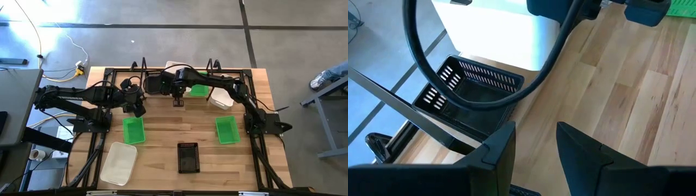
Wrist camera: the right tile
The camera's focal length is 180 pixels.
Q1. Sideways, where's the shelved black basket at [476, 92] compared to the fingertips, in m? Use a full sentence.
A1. Seen from the wrist camera, the shelved black basket at [476, 92] is offset from the fingertips by 0.104 m to the left.

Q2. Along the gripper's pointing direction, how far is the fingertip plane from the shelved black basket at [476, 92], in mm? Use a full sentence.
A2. The axial distance from the jaws to the shelved black basket at [476, 92] is 235 mm.

